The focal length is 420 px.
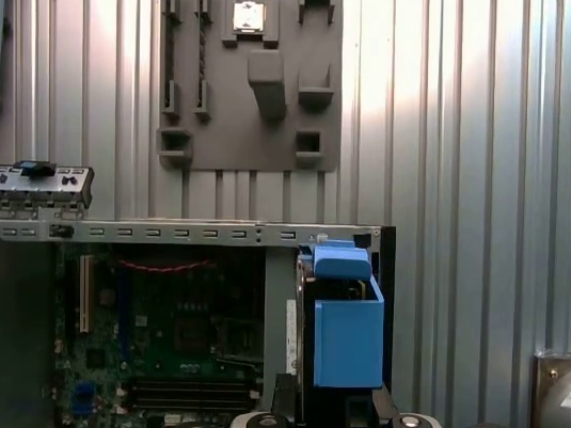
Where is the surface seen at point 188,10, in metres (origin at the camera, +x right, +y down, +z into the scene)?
(-0.109, -0.229, 0.486)

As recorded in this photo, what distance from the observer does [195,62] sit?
0.485m

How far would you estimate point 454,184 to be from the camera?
487 millimetres

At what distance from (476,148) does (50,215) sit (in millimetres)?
449

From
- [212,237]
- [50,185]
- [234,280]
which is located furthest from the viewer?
[234,280]

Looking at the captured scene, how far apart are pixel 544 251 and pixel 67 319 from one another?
55.8cm

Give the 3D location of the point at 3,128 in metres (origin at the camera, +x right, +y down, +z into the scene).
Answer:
(-0.325, -0.098, 0.499)

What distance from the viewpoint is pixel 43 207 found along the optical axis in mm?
374

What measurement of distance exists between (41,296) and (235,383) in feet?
0.766

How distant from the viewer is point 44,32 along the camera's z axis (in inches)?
19.70

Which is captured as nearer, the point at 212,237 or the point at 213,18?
the point at 212,237

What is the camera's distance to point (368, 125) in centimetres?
49.2

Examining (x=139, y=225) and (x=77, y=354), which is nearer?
(x=139, y=225)

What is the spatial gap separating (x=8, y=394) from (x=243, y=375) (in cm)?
23.2

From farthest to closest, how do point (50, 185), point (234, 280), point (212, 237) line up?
point (234, 280) > point (50, 185) > point (212, 237)

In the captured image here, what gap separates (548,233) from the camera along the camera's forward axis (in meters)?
0.481

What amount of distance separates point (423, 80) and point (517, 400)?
395mm

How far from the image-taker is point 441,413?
0.482 metres

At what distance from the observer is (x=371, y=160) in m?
0.491

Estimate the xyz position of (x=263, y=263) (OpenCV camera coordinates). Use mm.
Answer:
(-25, 55, 469)

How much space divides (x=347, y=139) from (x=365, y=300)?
15.43 inches

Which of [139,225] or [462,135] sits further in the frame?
[462,135]

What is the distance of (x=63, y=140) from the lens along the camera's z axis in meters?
0.499
